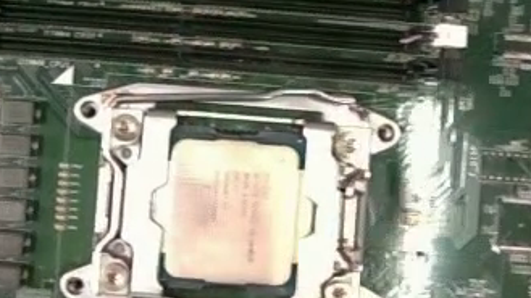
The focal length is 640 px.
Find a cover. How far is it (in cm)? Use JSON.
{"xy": [352, 195], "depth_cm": 19.7}
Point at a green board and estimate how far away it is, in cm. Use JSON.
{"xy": [502, 202], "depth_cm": 20.2}
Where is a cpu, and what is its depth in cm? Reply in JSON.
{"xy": [231, 210], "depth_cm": 19.5}
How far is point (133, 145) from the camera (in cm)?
20.0
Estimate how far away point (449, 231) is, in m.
0.202
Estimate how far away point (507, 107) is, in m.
0.203
